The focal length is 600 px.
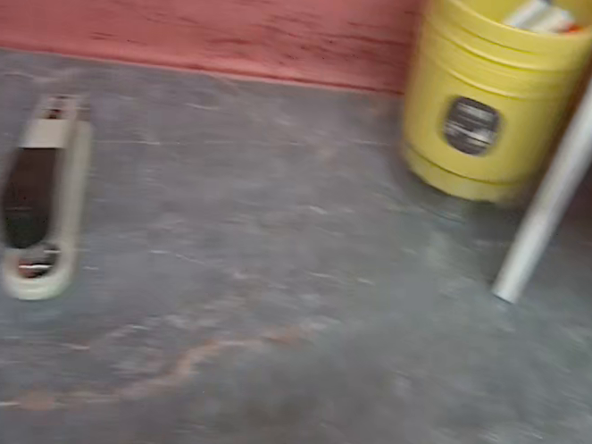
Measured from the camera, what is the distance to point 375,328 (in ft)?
1.251

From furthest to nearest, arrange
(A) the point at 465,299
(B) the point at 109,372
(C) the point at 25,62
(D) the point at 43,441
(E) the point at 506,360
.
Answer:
1. (C) the point at 25,62
2. (A) the point at 465,299
3. (E) the point at 506,360
4. (B) the point at 109,372
5. (D) the point at 43,441

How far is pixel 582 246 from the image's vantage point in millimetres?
443

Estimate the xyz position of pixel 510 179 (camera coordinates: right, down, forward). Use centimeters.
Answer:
(15.2, -2.9, 41.3)

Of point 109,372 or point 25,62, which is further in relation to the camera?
point 25,62

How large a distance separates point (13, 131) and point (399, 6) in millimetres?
327

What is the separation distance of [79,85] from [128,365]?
0.260m

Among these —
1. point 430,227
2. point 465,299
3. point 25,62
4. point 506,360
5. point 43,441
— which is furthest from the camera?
point 25,62

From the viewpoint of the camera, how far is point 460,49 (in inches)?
14.07

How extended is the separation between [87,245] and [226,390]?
0.136m

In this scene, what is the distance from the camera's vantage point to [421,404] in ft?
1.146

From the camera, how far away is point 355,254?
420 mm

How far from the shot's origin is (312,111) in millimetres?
522

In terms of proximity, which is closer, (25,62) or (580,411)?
(580,411)

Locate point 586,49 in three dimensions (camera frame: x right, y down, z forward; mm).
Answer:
(174, -97, 343)

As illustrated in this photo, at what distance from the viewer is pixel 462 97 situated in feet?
1.226

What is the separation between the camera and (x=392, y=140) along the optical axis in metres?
0.505

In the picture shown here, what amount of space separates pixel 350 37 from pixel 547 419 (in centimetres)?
34.3

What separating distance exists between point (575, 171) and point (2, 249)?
34.8 centimetres

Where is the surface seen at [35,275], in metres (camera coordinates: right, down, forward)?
(-0.155, 0.029, 0.378)

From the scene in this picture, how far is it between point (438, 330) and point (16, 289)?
0.846 ft

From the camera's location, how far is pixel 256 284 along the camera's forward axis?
397mm

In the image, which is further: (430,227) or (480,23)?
(430,227)
